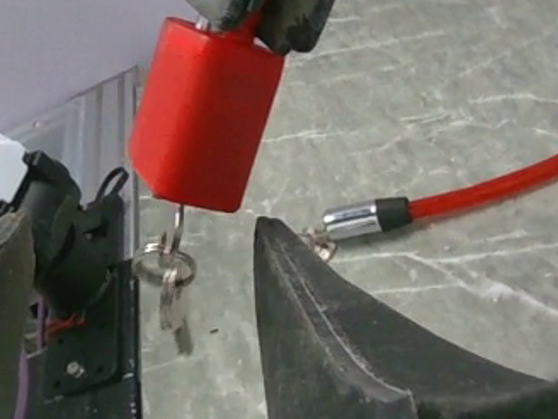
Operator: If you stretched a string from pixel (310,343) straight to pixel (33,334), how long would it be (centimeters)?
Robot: Approx. 59.5 cm
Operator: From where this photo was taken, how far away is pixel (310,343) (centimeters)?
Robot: Approx. 8.7 cm
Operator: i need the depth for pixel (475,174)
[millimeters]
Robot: Approx. 564 mm
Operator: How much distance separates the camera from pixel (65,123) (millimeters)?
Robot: Approx. 827 mm
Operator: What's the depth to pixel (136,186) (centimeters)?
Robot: Approx. 71.2 cm
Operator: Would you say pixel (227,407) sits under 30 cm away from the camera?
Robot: No
